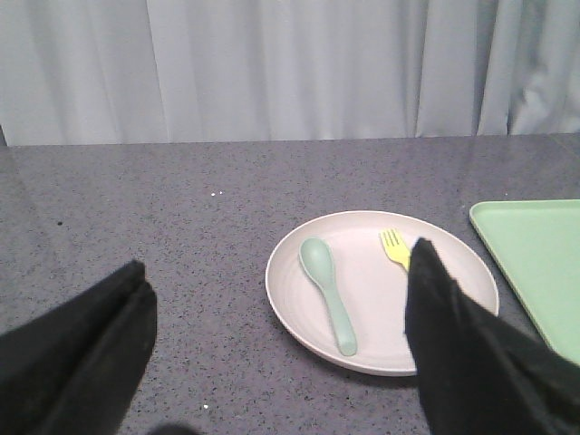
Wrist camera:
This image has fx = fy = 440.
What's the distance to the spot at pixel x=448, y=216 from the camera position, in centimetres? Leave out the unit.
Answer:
58.2
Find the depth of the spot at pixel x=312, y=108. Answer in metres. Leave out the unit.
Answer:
0.767
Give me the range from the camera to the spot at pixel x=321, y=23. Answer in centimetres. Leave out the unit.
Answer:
69.2
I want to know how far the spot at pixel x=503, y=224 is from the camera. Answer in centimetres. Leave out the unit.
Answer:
56.1
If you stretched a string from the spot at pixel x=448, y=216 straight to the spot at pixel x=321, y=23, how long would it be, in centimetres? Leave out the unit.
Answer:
35.2
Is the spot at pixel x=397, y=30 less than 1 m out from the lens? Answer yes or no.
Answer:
Yes
